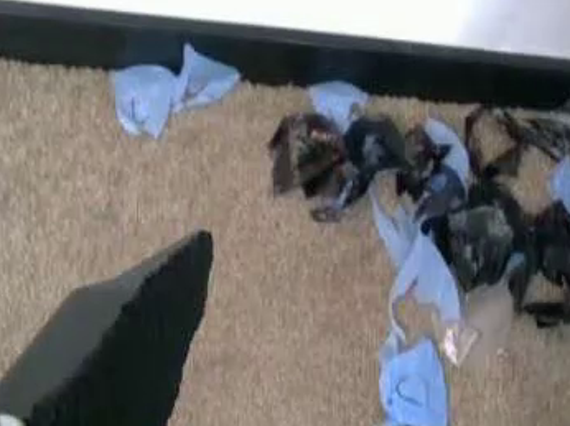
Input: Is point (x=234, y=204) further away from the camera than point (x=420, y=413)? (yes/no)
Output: Yes.
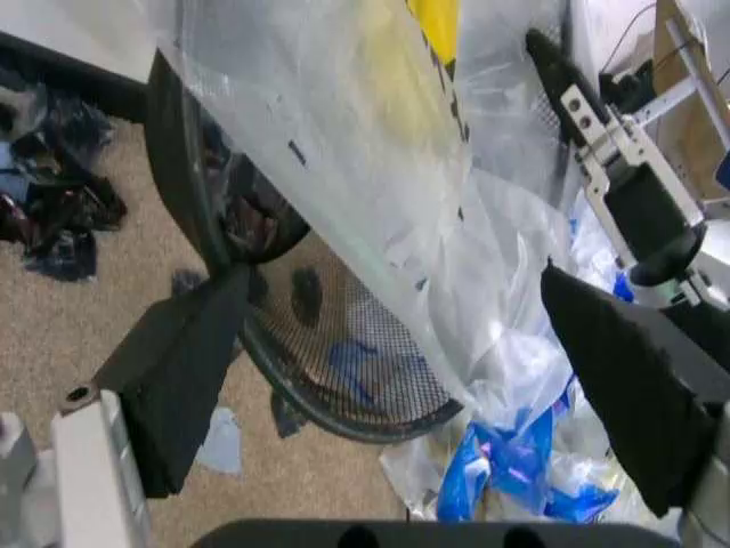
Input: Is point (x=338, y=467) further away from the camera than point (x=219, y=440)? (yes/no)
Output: Yes.
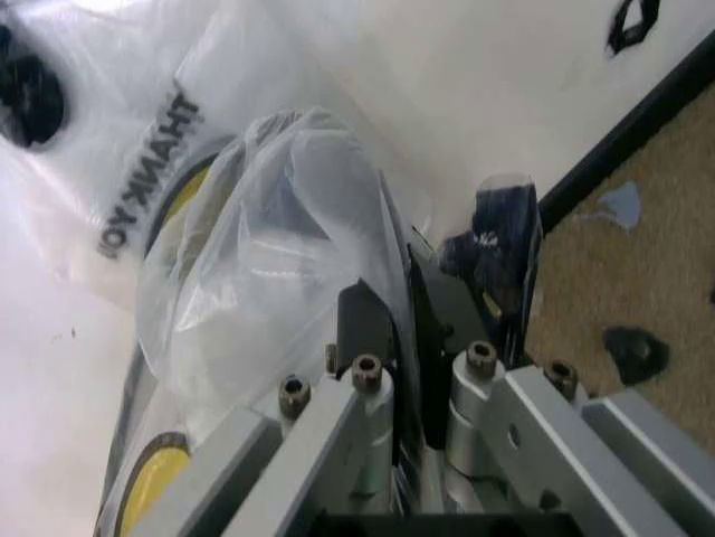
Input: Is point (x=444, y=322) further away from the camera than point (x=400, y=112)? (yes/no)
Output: No.
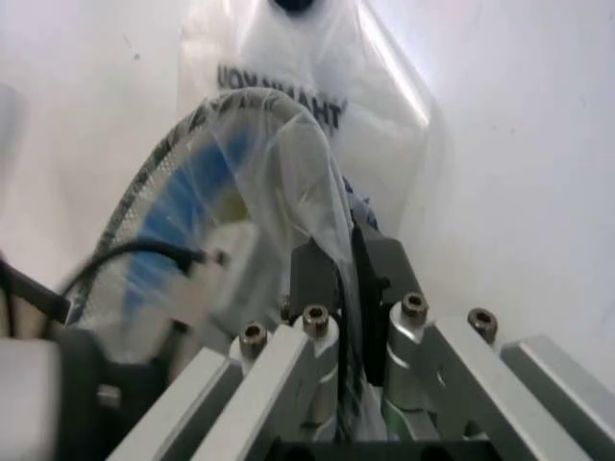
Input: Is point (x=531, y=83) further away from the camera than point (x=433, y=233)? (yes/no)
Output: No.
